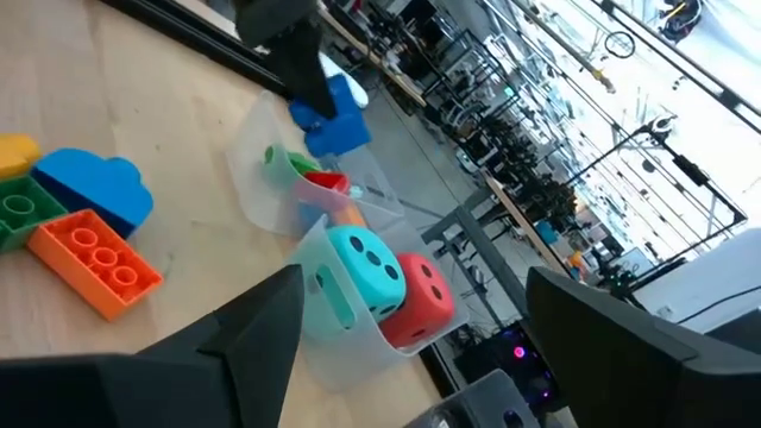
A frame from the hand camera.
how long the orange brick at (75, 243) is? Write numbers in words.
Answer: six centimetres
